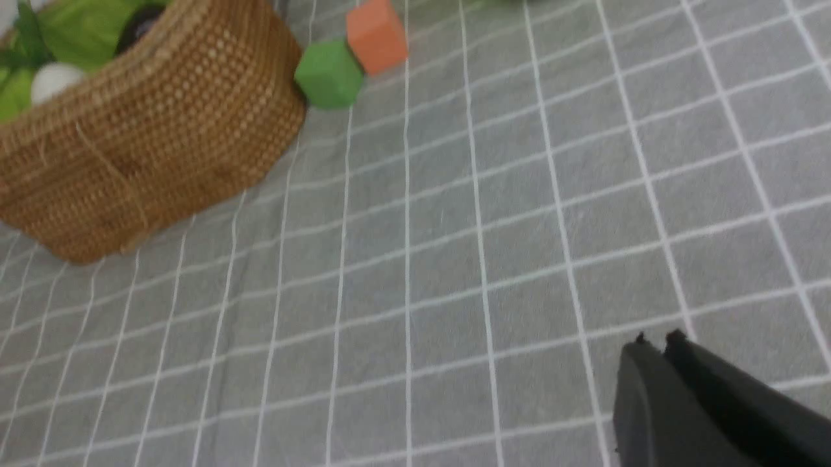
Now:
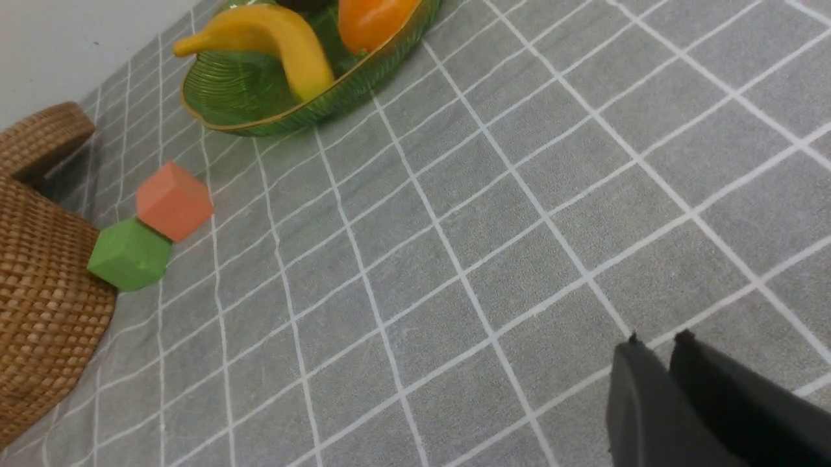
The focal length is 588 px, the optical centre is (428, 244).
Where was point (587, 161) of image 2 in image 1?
[803, 108]
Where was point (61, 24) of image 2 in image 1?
out of view
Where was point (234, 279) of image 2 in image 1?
[422, 125]
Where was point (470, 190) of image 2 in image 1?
[674, 104]
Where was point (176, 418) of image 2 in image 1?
[358, 229]
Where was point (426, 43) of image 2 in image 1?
out of view
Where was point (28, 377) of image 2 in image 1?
[232, 159]
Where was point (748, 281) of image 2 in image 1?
out of view
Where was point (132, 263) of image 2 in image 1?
[333, 85]
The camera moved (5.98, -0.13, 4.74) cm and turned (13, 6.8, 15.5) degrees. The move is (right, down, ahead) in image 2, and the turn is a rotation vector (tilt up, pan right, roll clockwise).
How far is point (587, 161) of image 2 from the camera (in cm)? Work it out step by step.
In image 1: (803, 108)
Lens distortion: small
With the camera's turn undone = (803, 108) rotated by (-13, -6.8, -15.5) degrees = (672, 170)
Disparity in x = 672 - 587 = 85 px
Pixels from centre = 672 - 428 = 244 px
Depth = (focal length * move right - pixels from centre * move ahead) / disparity = (588 * 5.98 - 244 * 4.74) / 85 = (3516.24 - 1156.56) / 85 = 2359.68 / 85 = 27.8 cm
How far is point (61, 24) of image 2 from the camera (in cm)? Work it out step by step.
In image 1: out of view, so can't triangulate
Estimated depth: about 68.0 cm
